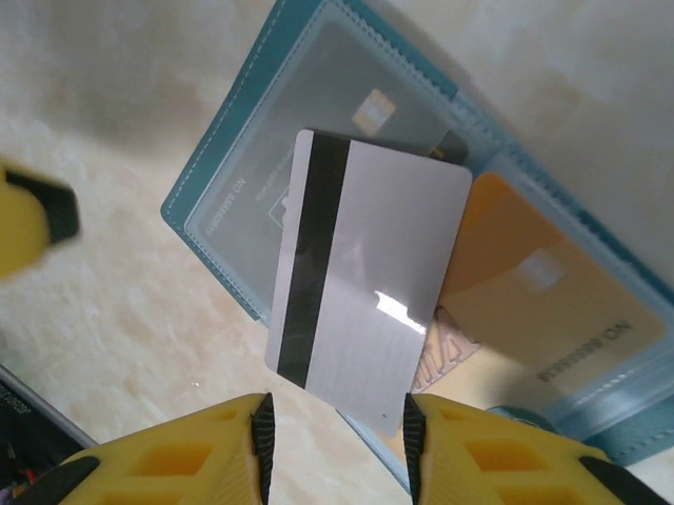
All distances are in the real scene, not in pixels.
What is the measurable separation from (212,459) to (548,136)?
0.337 ft

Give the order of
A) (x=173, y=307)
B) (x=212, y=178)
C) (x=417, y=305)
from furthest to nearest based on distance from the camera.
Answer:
(x=173, y=307), (x=212, y=178), (x=417, y=305)

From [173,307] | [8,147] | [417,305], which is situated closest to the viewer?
[417,305]

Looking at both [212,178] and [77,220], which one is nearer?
[77,220]

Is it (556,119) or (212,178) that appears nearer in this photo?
(556,119)

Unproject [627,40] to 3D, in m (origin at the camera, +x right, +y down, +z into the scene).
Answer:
(0.065, -0.048, 0.092)

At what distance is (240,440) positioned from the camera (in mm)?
72

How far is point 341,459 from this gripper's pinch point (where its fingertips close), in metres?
0.082

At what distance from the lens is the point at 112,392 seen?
0.229 m

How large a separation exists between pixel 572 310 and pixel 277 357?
0.316 feet

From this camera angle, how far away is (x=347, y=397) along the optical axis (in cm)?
14.0

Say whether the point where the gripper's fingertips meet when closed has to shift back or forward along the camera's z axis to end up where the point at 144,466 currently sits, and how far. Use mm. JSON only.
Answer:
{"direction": "back", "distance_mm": 27}

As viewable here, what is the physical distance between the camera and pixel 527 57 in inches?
3.98

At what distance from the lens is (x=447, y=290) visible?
0.113m

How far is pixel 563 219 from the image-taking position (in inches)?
3.91

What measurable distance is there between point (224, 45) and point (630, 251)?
0.449ft

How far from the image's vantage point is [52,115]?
7.59 inches

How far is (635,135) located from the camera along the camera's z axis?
95 millimetres

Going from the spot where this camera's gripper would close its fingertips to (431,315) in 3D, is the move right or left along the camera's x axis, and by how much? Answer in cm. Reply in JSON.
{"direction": "right", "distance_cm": 2.6}

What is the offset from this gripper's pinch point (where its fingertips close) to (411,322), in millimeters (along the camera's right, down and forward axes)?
(21, -16, 28)

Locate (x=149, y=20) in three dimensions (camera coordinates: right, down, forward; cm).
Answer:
(-7.0, -8.8, 15.2)

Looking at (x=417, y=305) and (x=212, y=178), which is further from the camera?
(x=212, y=178)

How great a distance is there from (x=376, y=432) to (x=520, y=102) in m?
0.108

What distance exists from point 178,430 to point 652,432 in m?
0.113

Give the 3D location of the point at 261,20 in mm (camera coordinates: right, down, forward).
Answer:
(-24, -76, 131)

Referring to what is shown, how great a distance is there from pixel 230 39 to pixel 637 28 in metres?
0.115

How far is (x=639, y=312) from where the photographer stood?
0.096 m
